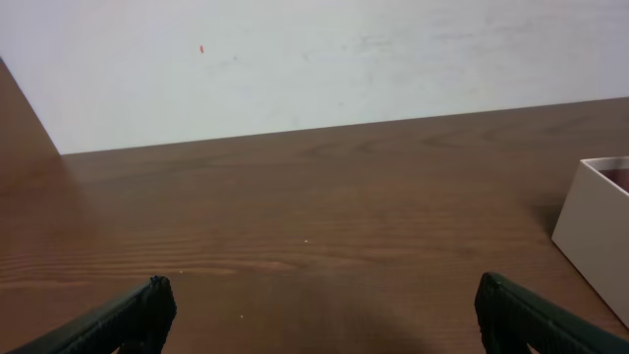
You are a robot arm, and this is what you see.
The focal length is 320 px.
Tell me: the pale wall at (314, 59) or the spot at pixel (252, 207), which is nearer the camera? The spot at pixel (252, 207).
Tell me: the spot at pixel (510, 244) or the spot at pixel (463, 308), which is nearer the camera? The spot at pixel (463, 308).
Tell me: the spot at pixel (382, 189) or the spot at pixel (76, 171), which is nearer the camera? The spot at pixel (382, 189).
distance camera the spot at pixel (341, 292)
Answer in cm. Roughly is fine. Say it as you would aloud. Twenty-nine centimetres.
Camera-to-spot at pixel (588, 206) range? Answer in cm. Roughly is fine. Say it as you would aloud. Twenty-six centimetres.
What's the spatial distance between the pale wall at (314, 59) and the spot at pixel (252, 207)? Answer in cm. Roughly is fine. Say it as you would aloud. Twenty-nine centimetres.
What is the Euclidean distance between the spot at pixel (76, 171) and the spot at pixel (463, 308)? Answer in cm. Roughly is fine. Say it as you would aloud. Sixty-five centimetres.
